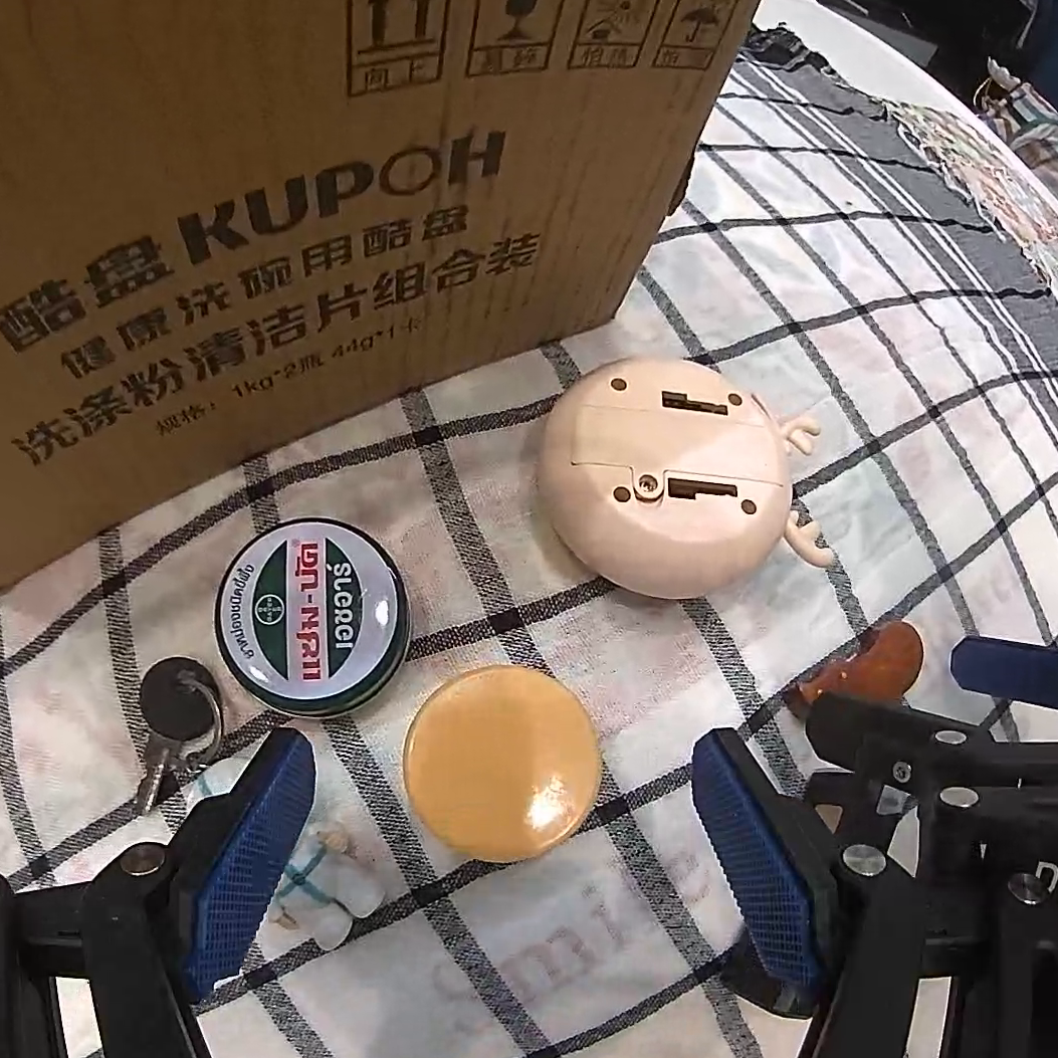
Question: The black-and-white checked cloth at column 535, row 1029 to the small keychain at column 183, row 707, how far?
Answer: 126 mm

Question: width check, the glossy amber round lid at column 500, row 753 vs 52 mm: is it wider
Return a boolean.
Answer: false

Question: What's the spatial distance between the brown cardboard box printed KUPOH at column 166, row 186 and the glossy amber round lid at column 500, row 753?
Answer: 119 mm

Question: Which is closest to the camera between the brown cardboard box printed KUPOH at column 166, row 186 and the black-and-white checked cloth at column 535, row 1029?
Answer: the brown cardboard box printed KUPOH

